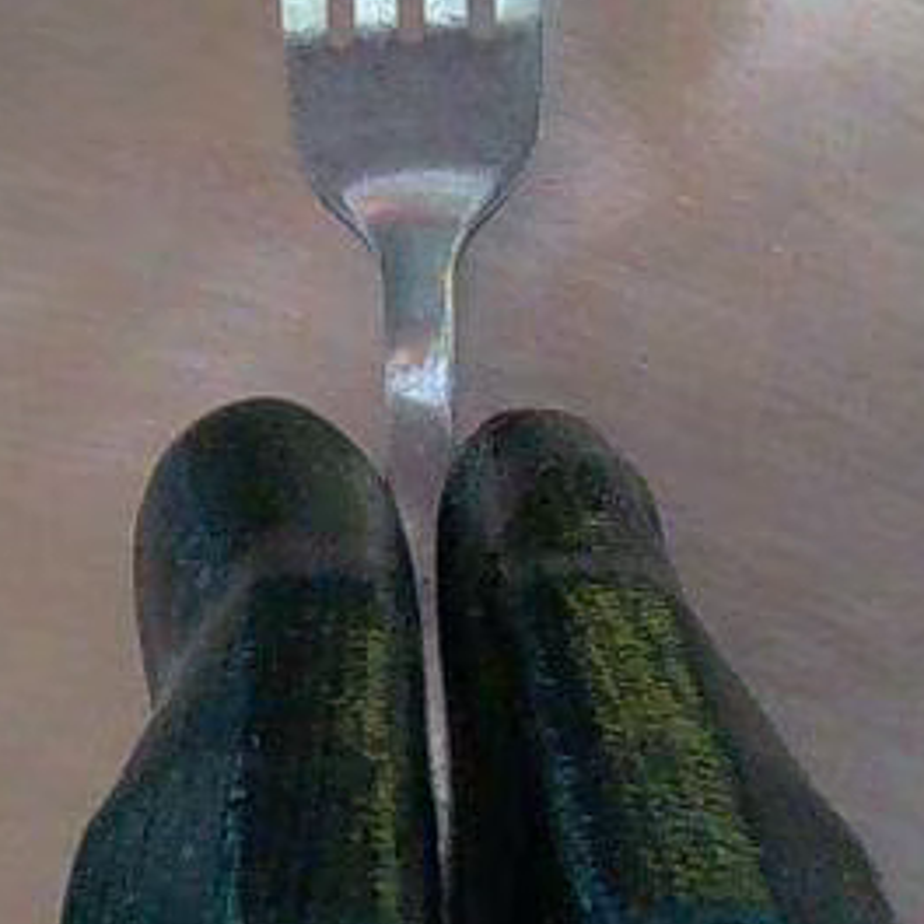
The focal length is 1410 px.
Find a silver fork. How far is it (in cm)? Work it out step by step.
Location: (418, 120)
Edge pixels: (290, 105), (535, 97)
Size in pixels = sqrt((535 - 290)**2 + (105 - 97)**2) = 245 px
True size ~ 2.4 cm
Depth = focal length * true size / size in pixels = 1410 * 2.4 / 245 = 13.8 cm
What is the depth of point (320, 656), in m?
0.068
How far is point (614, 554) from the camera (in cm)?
7.9
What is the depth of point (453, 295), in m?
0.134
